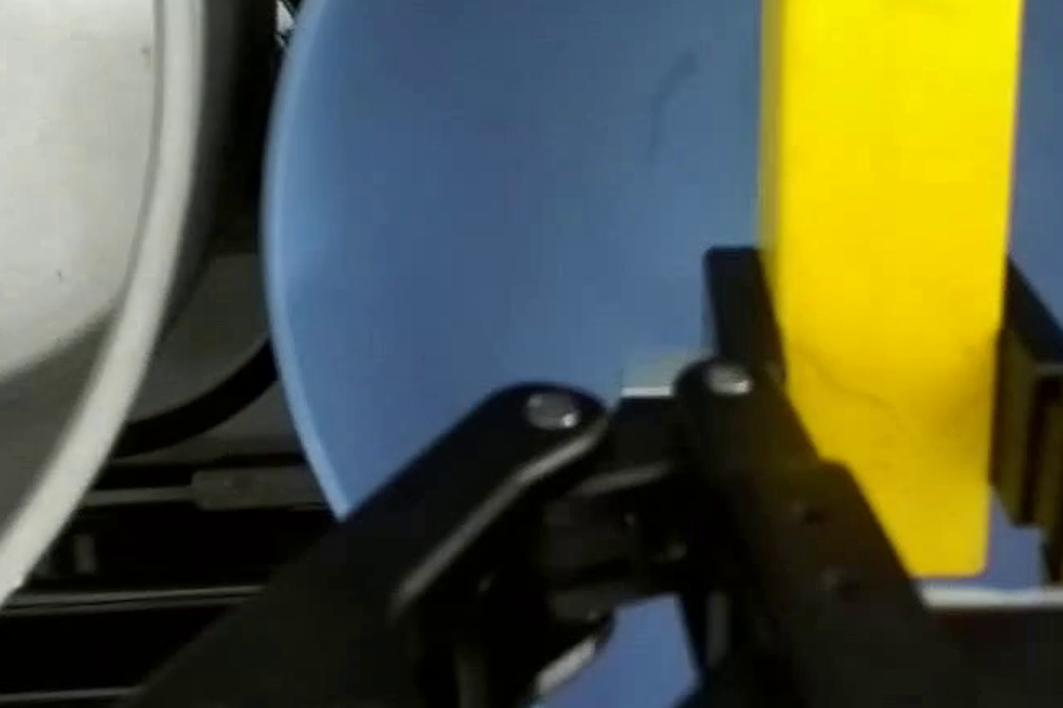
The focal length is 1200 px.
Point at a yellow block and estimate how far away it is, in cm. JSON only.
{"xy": [897, 152], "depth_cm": 14.6}
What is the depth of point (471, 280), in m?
0.202
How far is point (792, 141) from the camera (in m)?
0.146
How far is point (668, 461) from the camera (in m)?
0.121
